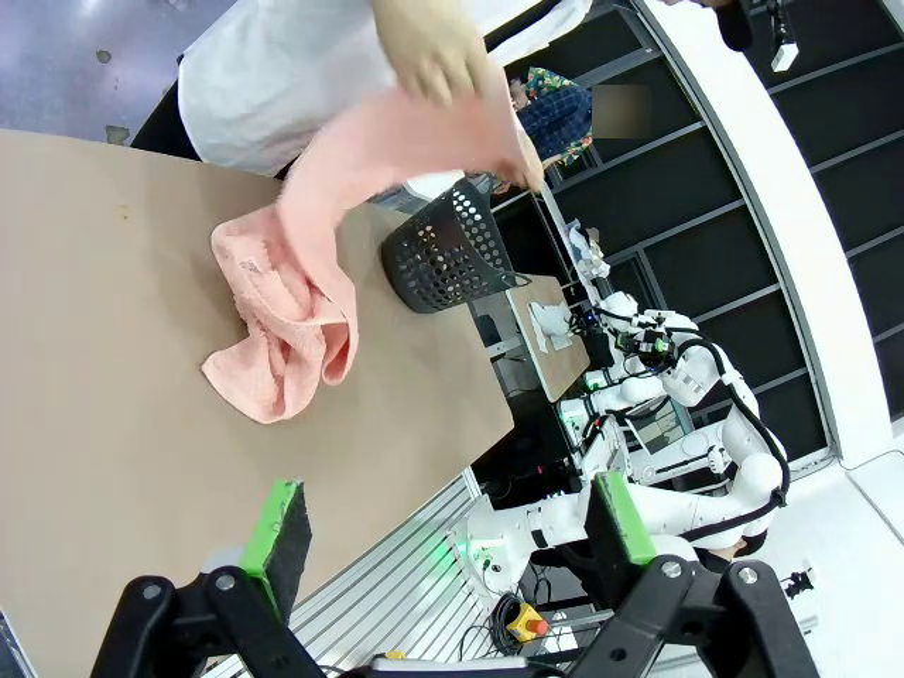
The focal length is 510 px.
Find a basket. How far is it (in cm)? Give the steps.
Pixel: (444, 257)
Edges: (422, 210), (470, 300)
Size in pixels = sqrt((470 - 422)^2 + (300 - 210)^2) = 102 px
Actual size ≈ 20.2 cm
Depth = focal length * actual size / size in pixels = 510 * 20.2 / 102 = 101.0 cm
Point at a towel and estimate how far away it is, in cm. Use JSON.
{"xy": [274, 253], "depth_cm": 64.1}
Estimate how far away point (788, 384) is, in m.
3.877
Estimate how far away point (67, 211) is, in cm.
42.2
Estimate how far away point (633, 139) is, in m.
4.185
